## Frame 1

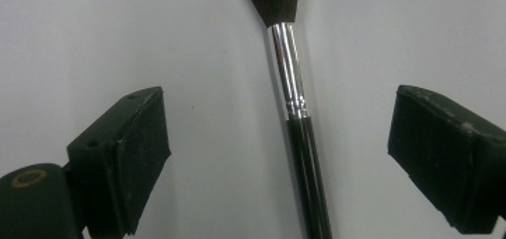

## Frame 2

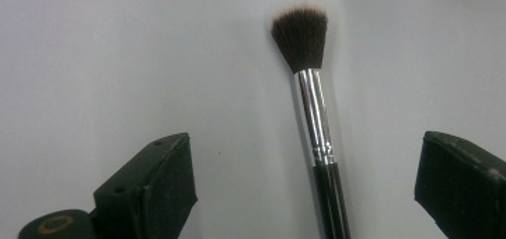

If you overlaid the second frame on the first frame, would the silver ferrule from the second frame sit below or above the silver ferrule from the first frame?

Below.

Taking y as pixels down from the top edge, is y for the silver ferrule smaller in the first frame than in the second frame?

Yes.

